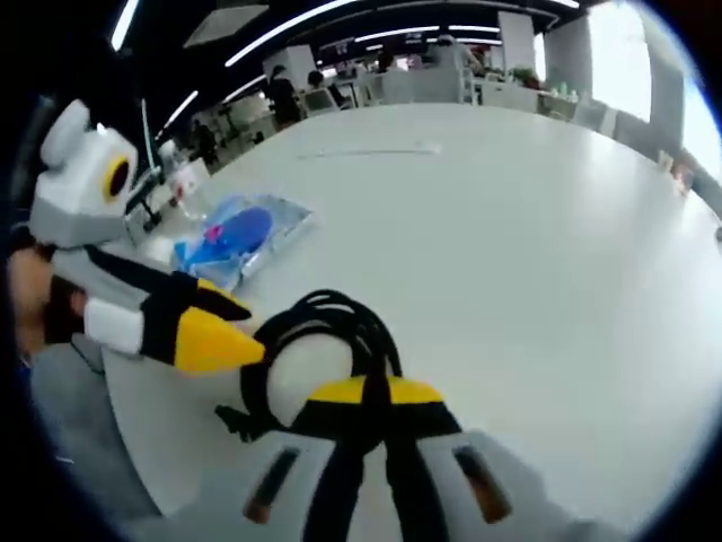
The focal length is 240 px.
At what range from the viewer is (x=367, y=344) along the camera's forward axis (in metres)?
0.147

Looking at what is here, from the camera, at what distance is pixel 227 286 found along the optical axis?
0.596 ft

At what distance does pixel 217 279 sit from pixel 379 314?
140 mm

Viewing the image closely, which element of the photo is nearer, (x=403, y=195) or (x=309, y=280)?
(x=309, y=280)

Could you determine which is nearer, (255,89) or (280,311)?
(280,311)

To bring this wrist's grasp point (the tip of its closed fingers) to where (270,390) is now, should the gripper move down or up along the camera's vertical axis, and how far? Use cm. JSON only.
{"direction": "down", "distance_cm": 2.3}

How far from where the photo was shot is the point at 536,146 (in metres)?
0.327

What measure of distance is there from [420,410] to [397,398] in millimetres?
12

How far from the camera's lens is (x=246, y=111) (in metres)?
4.015

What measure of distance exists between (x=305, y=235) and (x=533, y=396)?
24.7 centimetres

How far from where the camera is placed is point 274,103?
8.644 feet

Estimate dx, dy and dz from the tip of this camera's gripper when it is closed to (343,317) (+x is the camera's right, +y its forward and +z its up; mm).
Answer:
(-30, 32, 26)

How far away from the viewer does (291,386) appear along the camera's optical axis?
136mm

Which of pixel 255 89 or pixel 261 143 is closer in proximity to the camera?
pixel 261 143

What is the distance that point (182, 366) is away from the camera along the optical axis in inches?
2.94

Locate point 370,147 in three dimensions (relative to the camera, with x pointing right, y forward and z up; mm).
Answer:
(0, 406, 242)

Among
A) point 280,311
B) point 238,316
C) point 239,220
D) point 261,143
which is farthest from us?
point 261,143

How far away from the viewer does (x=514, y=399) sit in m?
0.102

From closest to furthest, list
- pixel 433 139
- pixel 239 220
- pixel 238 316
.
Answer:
pixel 238 316
pixel 239 220
pixel 433 139

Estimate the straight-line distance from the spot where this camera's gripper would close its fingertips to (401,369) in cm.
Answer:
0.7

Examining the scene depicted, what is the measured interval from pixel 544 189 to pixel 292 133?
828mm

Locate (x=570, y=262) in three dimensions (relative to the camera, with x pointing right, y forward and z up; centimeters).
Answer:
(17.3, 15.1, 1.0)

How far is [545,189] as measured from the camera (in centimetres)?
22.6

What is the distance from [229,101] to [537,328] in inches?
260.42

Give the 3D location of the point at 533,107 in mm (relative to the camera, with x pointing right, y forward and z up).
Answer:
(3119, 2865, 3203)

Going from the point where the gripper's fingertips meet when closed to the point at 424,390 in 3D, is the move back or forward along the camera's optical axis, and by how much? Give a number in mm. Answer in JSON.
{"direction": "back", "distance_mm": 36}
